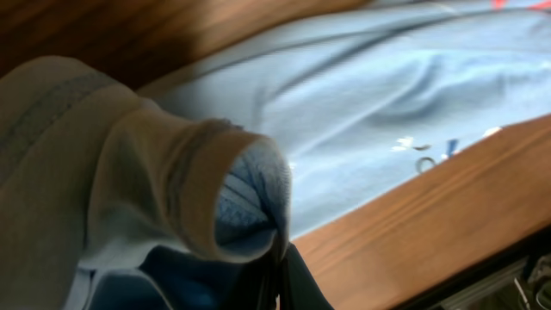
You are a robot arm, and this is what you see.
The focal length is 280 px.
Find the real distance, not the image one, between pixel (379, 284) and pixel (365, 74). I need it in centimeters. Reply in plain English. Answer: The actual distance between pixel (379, 284) and pixel (365, 74) is close to 25.9 centimeters.
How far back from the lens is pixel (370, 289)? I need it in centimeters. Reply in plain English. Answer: The z-distance from the camera to pixel (370, 289) is 31.3 centimeters.
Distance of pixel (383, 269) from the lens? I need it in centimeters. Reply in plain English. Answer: The photo places pixel (383, 269) at a depth of 29.5 centimeters.
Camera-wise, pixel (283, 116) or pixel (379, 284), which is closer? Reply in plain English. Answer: Comparing pixel (283, 116) and pixel (379, 284), the smaller distance from the camera belongs to pixel (283, 116).
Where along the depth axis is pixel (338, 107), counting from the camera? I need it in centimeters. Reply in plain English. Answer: Judging by eye, pixel (338, 107) is 14.9 centimeters from the camera.
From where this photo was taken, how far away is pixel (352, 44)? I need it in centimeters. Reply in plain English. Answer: From where the picture was taken, pixel (352, 44) is about 14.0 centimeters away.
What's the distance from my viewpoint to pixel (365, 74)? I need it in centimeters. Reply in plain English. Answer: Along the camera's viewing axis, pixel (365, 74) is 14.8 centimeters out.
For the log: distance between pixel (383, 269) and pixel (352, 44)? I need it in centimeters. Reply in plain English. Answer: Pixel (383, 269) and pixel (352, 44) are 24.7 centimeters apart.
